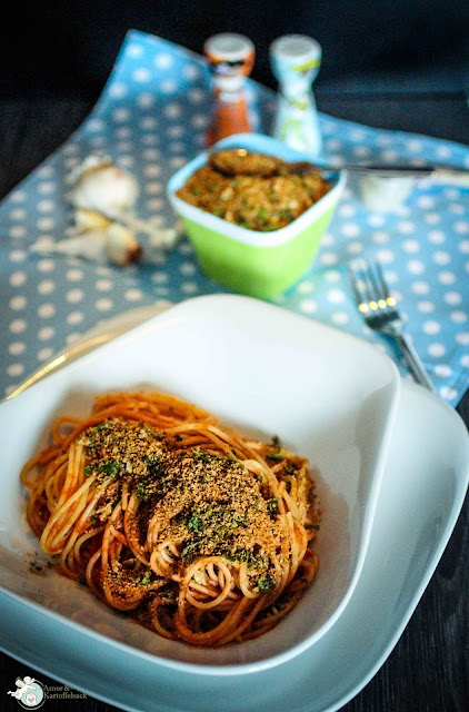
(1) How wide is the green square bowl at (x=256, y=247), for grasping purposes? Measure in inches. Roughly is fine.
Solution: 4 in
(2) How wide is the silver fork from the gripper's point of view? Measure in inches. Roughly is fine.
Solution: 1 in
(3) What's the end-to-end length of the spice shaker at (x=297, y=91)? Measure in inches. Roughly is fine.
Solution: 3 in
